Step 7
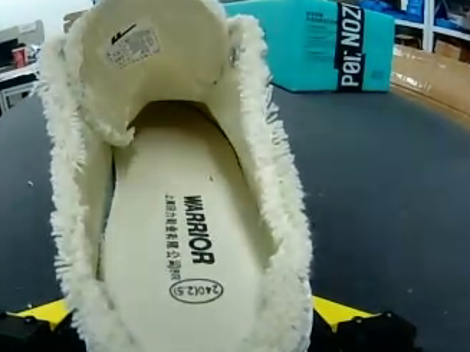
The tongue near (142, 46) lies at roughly 12 cm from the camera.
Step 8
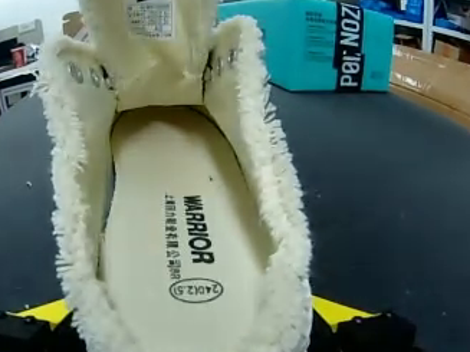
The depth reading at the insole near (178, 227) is 10 cm.
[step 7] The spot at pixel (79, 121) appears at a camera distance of 9 cm.
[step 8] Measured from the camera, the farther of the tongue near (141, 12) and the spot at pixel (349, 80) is the spot at pixel (349, 80).
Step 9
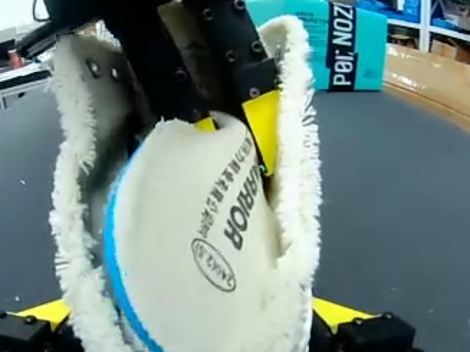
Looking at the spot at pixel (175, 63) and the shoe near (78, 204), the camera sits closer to the shoe near (78, 204).
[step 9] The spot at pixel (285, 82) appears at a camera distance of 12 cm.
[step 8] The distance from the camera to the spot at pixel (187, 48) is 14 cm.
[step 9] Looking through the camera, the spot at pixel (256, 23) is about 46 cm away.
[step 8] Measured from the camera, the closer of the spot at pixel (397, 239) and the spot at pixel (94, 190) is the spot at pixel (94, 190).
